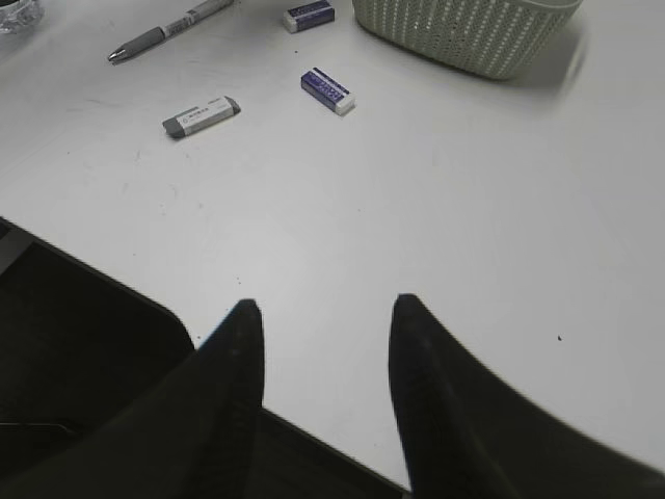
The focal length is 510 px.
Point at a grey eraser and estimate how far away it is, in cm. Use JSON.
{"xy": [200, 116], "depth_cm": 41.4}
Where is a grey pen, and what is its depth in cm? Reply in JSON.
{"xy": [167, 31], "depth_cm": 46.6}
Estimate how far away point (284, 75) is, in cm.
45.8
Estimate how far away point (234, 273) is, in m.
0.36
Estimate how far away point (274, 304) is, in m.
0.35
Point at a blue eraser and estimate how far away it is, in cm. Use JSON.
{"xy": [327, 90], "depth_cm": 43.9}
